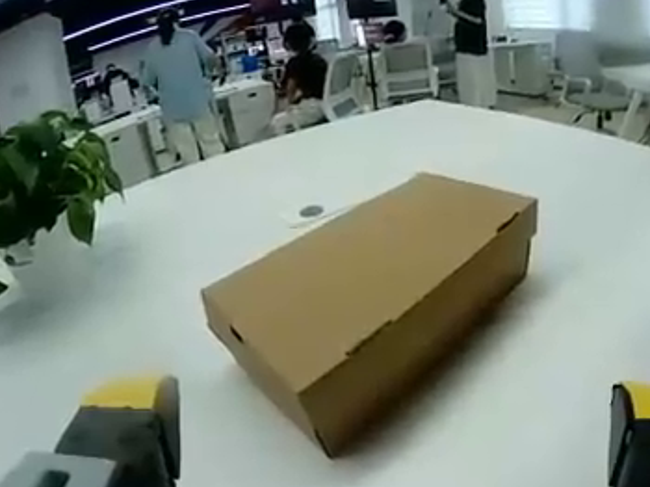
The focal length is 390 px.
<question>how much farther is point x=338, y=177 compared to point x=364, y=430
A rough figure will do.</question>
<answer>476 mm</answer>
<question>Tell me which of point x=461, y=4 and point x=169, y=49 is more distant from the lens.</question>
<answer>Point x=461, y=4</answer>
<question>camera to point x=195, y=302 distance pls
A rough figure will do.</question>
<answer>484 mm</answer>
<question>For this image, determine the depth of point x=114, y=160. A rough figure will do.</question>
<answer>2793 mm</answer>
<question>For this image, determine the depth of point x=147, y=285. A rough figure will do.</question>
<answer>541 mm</answer>
<question>How far is point x=364, y=430 from point x=195, y=302? A rough figure will do.</question>
<answer>288 mm</answer>
